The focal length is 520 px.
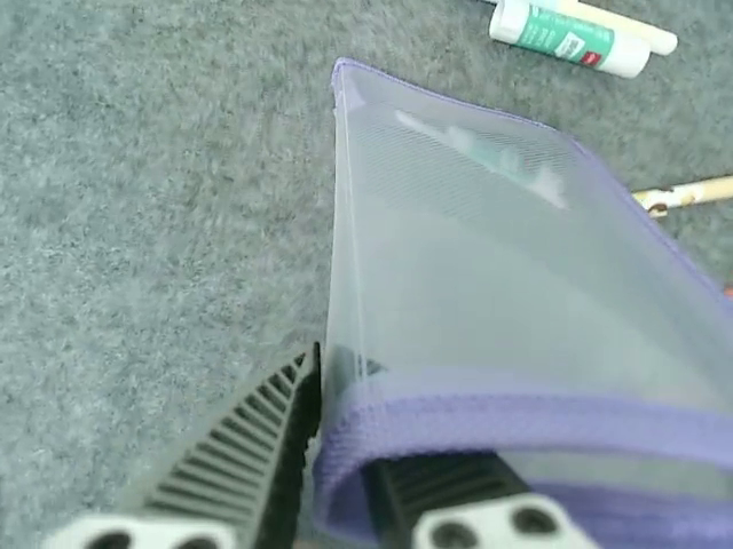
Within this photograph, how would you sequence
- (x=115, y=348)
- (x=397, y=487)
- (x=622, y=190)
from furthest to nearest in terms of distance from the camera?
(x=622, y=190) → (x=115, y=348) → (x=397, y=487)

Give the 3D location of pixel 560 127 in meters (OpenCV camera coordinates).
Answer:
(0.103, -0.078, 0.274)

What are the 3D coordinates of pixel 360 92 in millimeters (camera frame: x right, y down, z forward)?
(-2, -90, 253)

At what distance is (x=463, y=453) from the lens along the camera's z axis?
90 mm

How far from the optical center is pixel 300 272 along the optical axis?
25.2cm

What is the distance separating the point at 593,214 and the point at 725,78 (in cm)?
12.5

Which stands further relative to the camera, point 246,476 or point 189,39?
point 189,39

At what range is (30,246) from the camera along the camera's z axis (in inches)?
9.22

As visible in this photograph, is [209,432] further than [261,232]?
No

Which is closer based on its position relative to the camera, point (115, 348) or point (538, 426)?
point (538, 426)

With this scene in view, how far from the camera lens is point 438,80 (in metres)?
0.264

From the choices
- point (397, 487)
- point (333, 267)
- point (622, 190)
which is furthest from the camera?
point (622, 190)

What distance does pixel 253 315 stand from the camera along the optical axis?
248 millimetres

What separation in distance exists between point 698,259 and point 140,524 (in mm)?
305

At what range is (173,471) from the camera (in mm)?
86

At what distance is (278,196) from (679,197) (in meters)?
0.211

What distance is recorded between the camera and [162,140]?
244mm

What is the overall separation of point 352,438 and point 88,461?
0.631 feet

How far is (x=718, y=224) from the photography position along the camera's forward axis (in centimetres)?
28.9

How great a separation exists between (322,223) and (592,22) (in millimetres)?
177

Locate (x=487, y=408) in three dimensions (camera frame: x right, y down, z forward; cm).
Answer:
(2.2, 2.4, 9.3)

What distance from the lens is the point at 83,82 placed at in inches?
9.44
